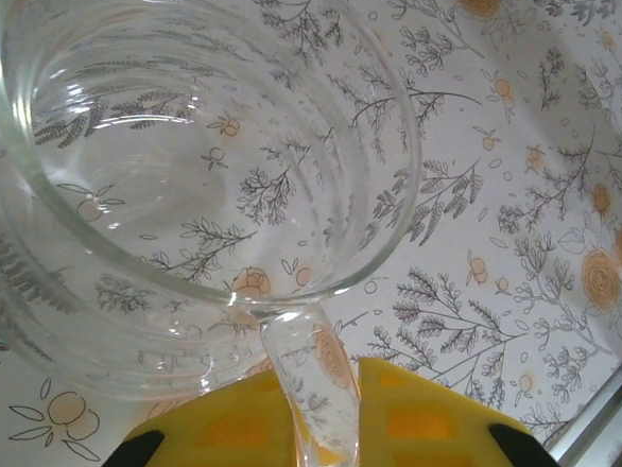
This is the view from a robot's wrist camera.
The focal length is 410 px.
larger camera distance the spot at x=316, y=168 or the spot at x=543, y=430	The spot at x=543, y=430.
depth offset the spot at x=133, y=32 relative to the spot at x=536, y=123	-9.5 cm.
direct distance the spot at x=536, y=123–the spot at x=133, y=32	23.6 cm.
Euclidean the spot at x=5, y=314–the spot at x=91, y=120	7.3 cm.
